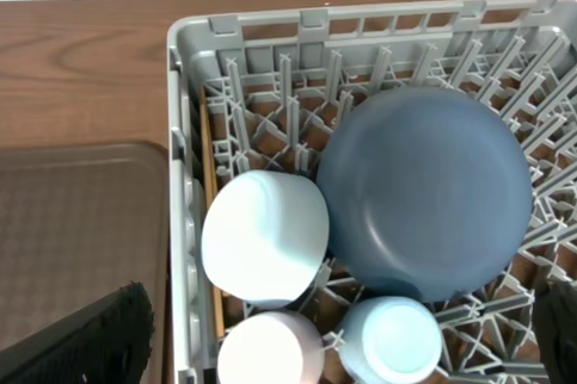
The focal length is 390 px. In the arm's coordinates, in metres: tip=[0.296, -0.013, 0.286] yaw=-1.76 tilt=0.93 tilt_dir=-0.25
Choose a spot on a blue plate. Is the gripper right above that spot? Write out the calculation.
Blue plate: pixel (425, 193)
Going straight down, the gripper lands at: (309, 359)
Offset right in the image: about 0.088 m
Offset up in the image: about 0.121 m
Image right, in the arm's axes = (cos(yaw), sin(yaw)) = (cos(-1.76), sin(-1.76)) = (-0.188, -0.982)
Image up, in the arm's axes = (-sin(yaw), cos(yaw)) = (0.982, -0.188)
Move = offset right * image right + offset up * image up = 0.088 * (-0.188, -0.982) + 0.121 * (0.982, -0.188) = (0.102, -0.109) m
Goal = tip + move = (0.296, -0.013) + (0.102, -0.109) = (0.398, -0.122) m
Distance to move = sqrt(0.102^2 + (-0.109)^2) = 0.149 m
Lined up (within 0.02 m)? 0.149 >= 0.02, so no
